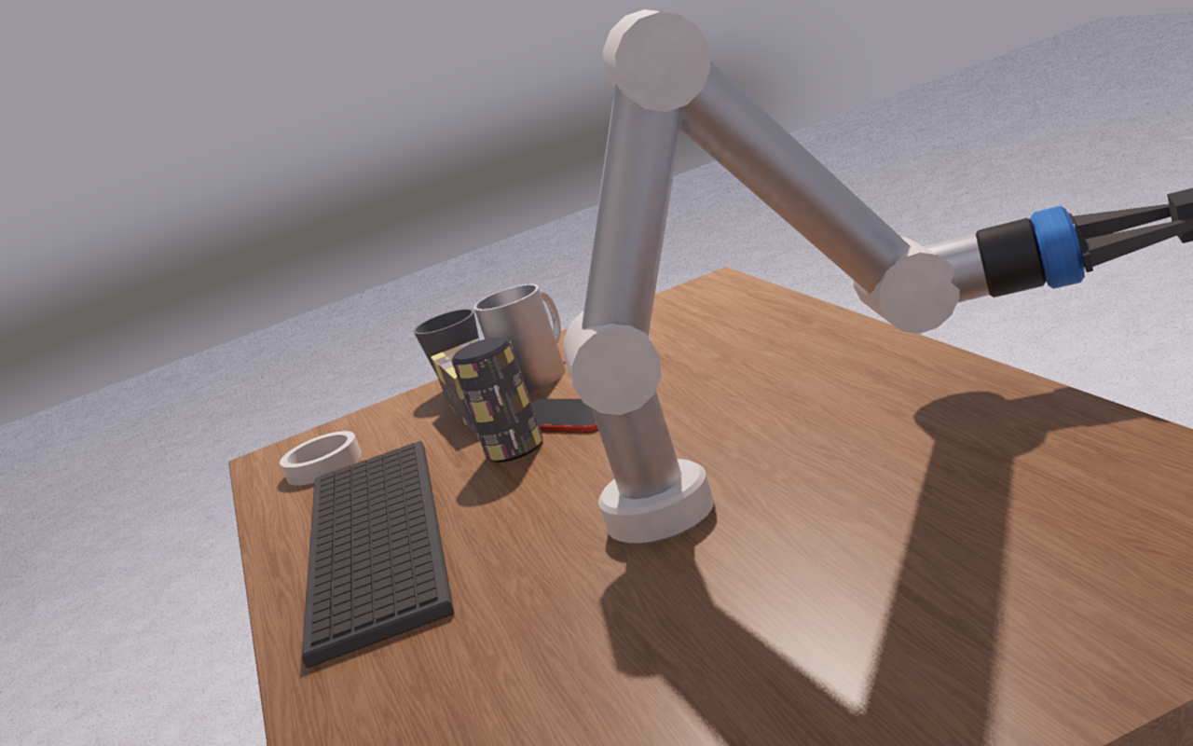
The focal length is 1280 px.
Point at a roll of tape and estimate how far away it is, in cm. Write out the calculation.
Pixel: (316, 450)
Opposite edges: (284, 474), (356, 440)
Span in pixels = sqrt((356 - 284)^2 + (474 - 440)^2) = 80 px
Actual span ≈ 9.1 cm
Distance from the camera = focal length * actual span / span in pixels = 1280 * 9.1 / 80 = 145.6 cm
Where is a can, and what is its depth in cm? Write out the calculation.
Pixel: (497, 399)
Opposite edges: (477, 341), (517, 458)
Span in pixels = sqrt((517 - 477)^2 + (458 - 341)^2) = 124 px
Actual span ≈ 13.1 cm
Distance from the camera = focal length * actual span / span in pixels = 1280 * 13.1 / 124 = 135.2 cm
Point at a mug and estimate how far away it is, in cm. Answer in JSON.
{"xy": [526, 331], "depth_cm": 155.5}
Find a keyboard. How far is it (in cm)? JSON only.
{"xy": [373, 555], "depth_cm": 120.4}
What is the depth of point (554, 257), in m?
5.440
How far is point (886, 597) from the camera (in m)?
0.903
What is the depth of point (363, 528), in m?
1.274
